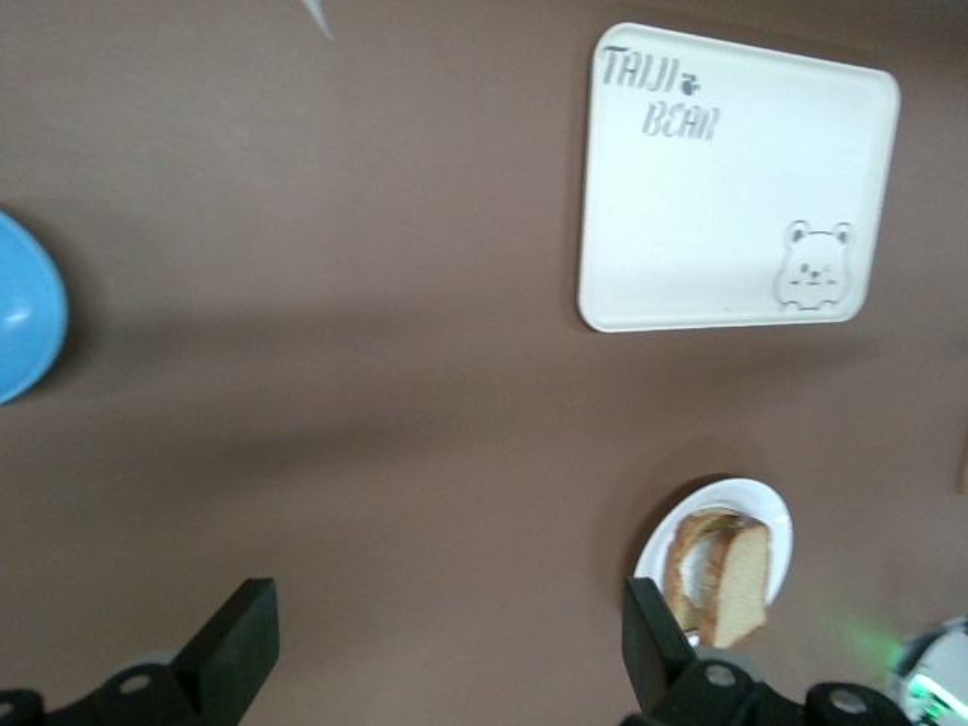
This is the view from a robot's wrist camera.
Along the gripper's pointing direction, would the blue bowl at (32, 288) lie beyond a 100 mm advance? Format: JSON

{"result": true}

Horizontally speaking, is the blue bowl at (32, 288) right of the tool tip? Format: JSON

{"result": false}

